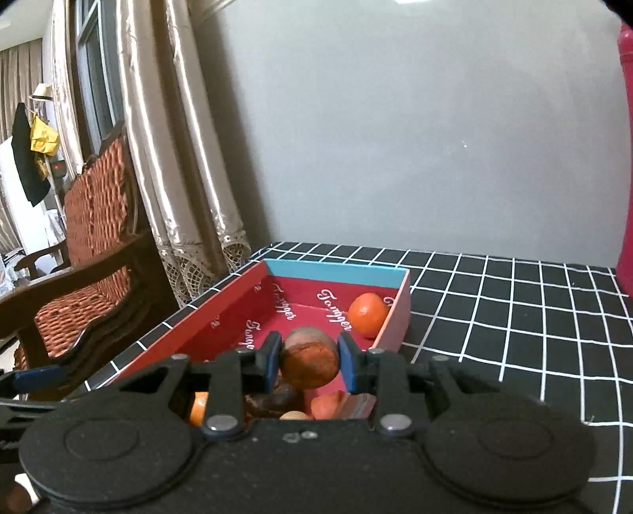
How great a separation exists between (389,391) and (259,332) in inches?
9.90

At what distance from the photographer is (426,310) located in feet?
0.935

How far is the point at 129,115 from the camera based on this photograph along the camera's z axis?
466 mm

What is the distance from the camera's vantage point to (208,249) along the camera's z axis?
59.9 centimetres

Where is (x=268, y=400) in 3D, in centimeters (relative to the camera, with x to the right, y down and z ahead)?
(-2.9, 9.1, 18.6)

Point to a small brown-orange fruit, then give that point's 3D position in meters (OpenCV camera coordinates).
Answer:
(309,359), at (0.000, 0.038, 0.120)

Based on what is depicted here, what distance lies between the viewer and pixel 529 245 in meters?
0.328

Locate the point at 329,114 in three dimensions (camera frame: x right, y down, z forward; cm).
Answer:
(3.1, -24.8, 42.8)

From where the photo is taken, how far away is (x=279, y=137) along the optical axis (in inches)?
19.93

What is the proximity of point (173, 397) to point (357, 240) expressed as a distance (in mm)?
465

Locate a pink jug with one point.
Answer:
(628,246)

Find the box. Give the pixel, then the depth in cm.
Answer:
(336,273), 29.3 cm

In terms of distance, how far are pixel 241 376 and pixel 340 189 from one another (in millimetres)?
446

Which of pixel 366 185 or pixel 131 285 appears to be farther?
pixel 131 285

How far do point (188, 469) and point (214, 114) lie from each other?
662mm

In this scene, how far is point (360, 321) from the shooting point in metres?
0.252

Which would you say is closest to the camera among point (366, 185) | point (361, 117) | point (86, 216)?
point (361, 117)

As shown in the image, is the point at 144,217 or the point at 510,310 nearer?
the point at 510,310

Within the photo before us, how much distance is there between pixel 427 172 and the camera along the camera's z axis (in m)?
0.382

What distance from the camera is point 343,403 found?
0.455 feet
